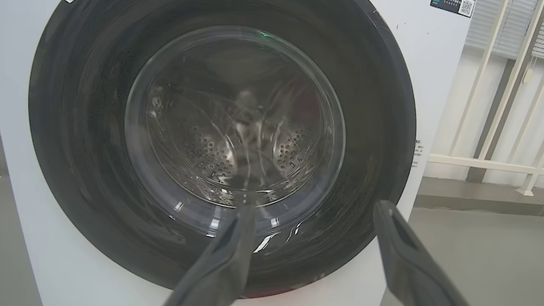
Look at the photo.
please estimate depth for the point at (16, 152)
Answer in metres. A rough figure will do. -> Around 0.42 metres.
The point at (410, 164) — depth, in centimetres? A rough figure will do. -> Around 40 centimetres.
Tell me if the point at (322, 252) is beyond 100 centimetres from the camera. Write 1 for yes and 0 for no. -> 0
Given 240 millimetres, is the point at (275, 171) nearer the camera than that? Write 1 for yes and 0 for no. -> 0
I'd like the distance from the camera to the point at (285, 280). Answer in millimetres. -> Around 449 millimetres.
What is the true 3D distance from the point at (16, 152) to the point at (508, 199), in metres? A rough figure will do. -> Around 1.79 metres.
